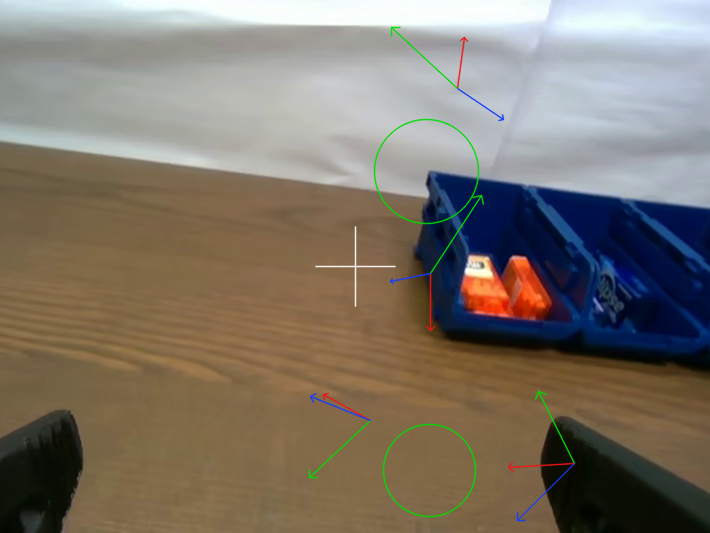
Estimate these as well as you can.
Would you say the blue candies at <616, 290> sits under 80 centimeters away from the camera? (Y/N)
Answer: Y.
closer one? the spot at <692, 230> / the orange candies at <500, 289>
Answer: The orange candies at <500, 289>.
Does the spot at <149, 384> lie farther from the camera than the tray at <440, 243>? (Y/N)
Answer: N.
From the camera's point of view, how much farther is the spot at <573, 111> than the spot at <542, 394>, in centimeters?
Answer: 20.7 centimeters.
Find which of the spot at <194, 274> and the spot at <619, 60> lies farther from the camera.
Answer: The spot at <619, 60>.
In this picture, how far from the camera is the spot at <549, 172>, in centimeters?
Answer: 60.3 centimeters.
